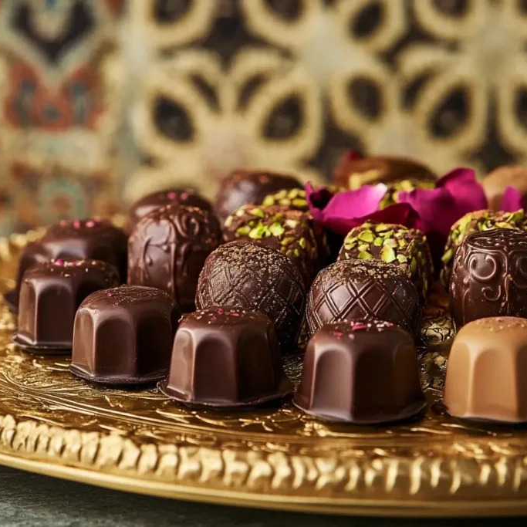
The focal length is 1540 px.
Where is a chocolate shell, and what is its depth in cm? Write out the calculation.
Pixel: (226, 359)
Edge pixels: (171, 359), (280, 361)
Size in the image = sqrt((280 - 171)**2 + (361 - 359)**2) = 109 px
Real size ~ 2.7 cm
Distance from the camera = focal length * real size / size in the image = 1540 * 2.7 / 109 = 38.1 cm
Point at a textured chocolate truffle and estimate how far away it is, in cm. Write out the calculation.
Pixel: (360, 374)
Edge pixels: (303, 373), (418, 374)
Size in the image = sqrt((418 - 303)**2 + (374 - 373)**2) = 115 px
Real size ~ 2.8 cm
Distance from the camera = focal length * real size / size in the image = 1540 * 2.8 / 115 = 37.5 cm
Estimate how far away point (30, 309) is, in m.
0.436
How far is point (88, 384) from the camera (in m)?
0.403
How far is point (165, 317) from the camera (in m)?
0.407
